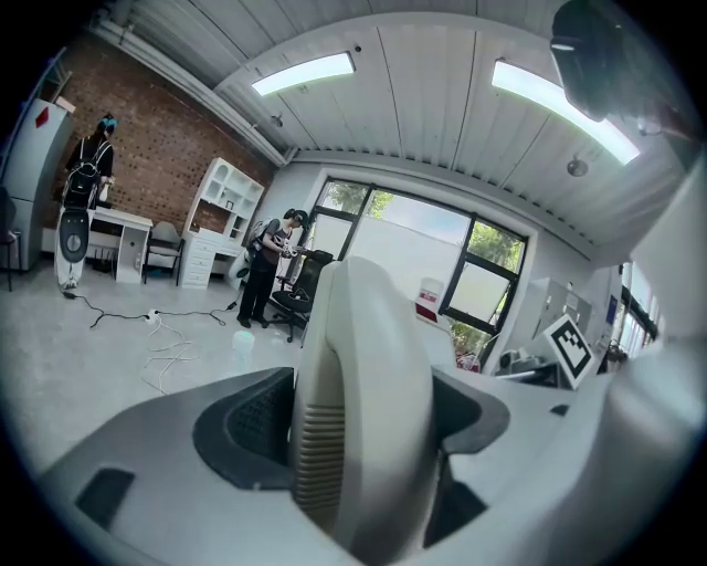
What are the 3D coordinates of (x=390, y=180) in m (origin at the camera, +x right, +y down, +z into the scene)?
(0.515, -1.636, 2.335)

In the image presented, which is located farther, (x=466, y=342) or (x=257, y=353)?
(x=466, y=342)

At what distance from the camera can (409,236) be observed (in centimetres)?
246.7

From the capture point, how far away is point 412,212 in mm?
2475

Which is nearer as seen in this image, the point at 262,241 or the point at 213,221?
the point at 262,241

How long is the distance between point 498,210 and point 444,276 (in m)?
1.246

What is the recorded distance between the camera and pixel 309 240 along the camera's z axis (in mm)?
2982

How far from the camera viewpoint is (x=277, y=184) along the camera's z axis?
9.528 ft

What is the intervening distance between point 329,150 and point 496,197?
2785mm

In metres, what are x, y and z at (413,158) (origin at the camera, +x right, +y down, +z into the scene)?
(0.815, -1.838, 2.007)

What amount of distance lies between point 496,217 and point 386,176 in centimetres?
176.9

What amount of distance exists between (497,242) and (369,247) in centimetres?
203.9

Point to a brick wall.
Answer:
(145, 134)

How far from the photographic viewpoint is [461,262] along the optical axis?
220.3 cm

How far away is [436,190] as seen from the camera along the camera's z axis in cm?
207.6

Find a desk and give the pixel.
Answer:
[127, 226]

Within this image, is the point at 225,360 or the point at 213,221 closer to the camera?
the point at 225,360

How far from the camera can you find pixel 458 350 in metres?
2.080

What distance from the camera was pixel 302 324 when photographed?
232.1 centimetres
